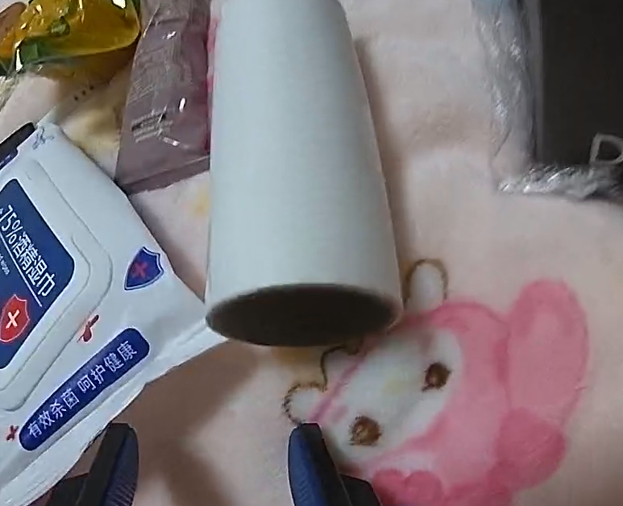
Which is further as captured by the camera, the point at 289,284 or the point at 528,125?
the point at 528,125

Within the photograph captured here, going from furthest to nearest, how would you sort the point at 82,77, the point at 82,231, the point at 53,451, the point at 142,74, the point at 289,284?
1. the point at 82,77
2. the point at 142,74
3. the point at 82,231
4. the point at 53,451
5. the point at 289,284

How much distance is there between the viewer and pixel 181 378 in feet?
0.444

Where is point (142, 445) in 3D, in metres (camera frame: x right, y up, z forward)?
(-0.049, -0.056, 0.132)

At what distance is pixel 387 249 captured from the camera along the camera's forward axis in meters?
0.108

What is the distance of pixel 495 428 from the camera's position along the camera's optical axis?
10.2cm

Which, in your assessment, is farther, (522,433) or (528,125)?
(528,125)

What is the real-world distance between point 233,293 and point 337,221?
0.026 m

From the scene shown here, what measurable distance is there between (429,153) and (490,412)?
7.0 cm

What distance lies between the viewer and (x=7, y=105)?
24.7cm

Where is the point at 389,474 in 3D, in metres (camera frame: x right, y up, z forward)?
(0.020, -0.050, 0.107)

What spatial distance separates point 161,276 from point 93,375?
34 mm

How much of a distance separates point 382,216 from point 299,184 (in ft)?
0.070

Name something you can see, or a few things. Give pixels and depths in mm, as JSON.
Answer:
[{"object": "white roll", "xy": [293, 166], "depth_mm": 104}, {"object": "white-and-blue wipes pack", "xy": [48, 313], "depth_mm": 134}]

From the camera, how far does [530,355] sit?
106 mm

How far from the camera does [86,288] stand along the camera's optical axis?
0.134 metres

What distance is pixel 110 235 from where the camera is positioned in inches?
5.60

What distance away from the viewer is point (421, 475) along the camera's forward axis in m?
0.104
